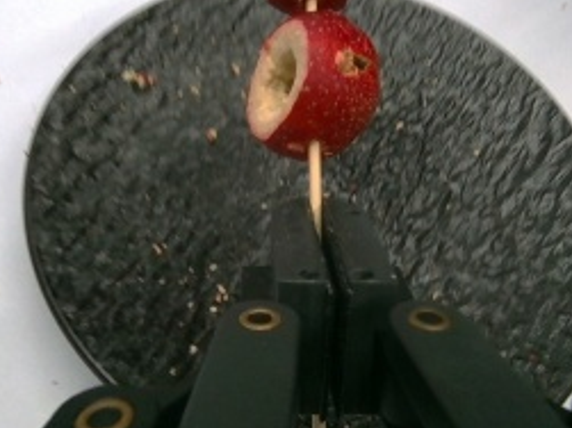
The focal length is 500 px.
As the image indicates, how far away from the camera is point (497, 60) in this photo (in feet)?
0.726

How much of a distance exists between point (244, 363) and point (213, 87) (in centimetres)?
15.9

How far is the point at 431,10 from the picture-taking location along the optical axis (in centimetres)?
23.2

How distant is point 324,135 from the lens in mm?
108

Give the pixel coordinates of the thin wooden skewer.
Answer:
(313, 171)

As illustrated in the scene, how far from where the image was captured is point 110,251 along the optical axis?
156mm

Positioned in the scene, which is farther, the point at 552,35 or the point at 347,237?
the point at 552,35

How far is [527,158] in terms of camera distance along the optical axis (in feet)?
0.662

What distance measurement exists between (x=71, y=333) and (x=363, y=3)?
19.0cm

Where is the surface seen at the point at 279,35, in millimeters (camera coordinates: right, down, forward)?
(-2, -41, 113)

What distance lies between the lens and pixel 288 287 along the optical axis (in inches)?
3.12

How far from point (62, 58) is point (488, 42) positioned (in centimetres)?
19.1

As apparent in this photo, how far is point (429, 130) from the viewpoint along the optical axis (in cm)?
21.0

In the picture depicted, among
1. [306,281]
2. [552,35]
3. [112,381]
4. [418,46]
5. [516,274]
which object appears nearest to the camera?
[306,281]

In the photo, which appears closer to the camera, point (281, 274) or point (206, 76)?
point (281, 274)

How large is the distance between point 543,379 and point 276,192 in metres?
0.105

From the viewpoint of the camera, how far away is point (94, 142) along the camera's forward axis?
0.572 feet

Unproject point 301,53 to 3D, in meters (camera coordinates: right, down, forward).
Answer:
(0.003, -0.033, 0.101)
